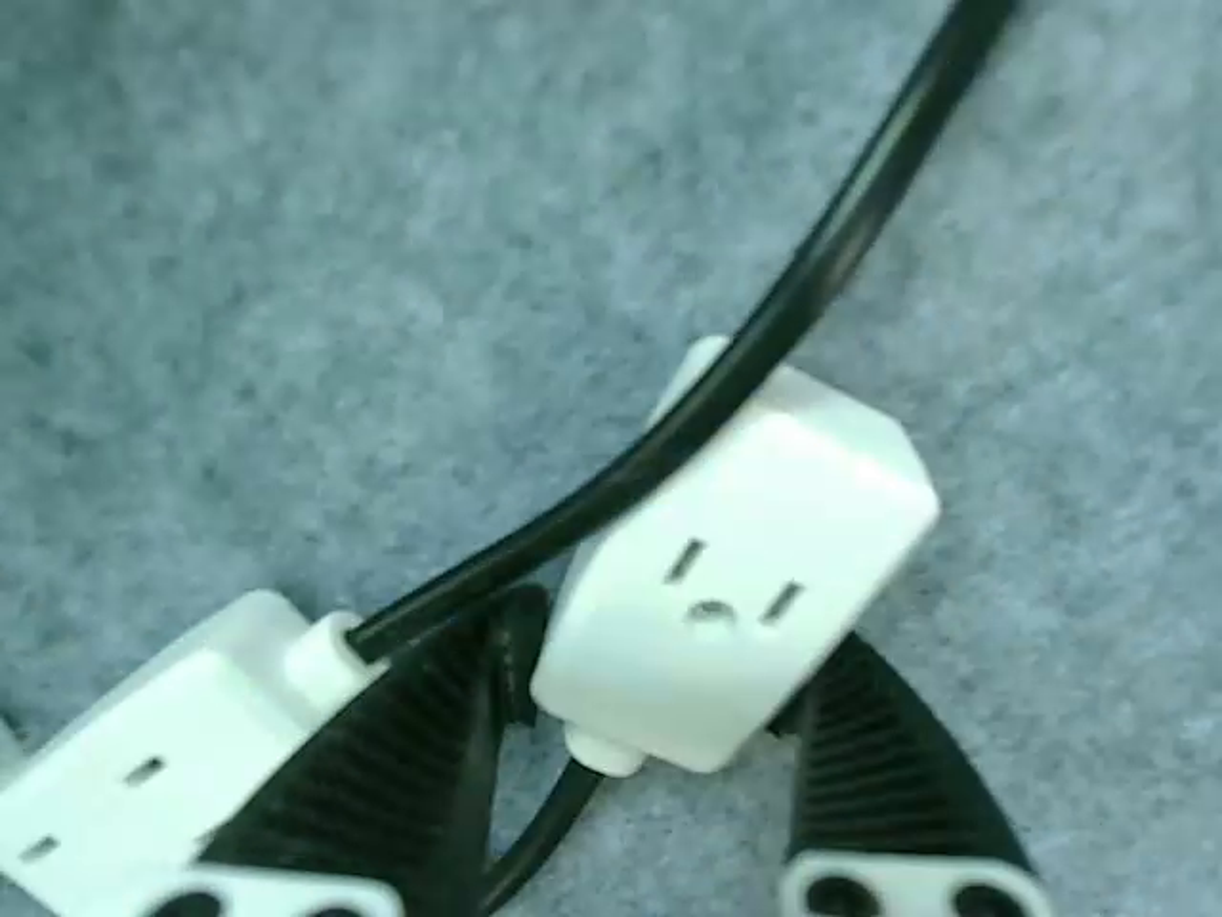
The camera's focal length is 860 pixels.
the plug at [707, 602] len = 6.7 cm
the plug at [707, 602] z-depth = 11.2 cm
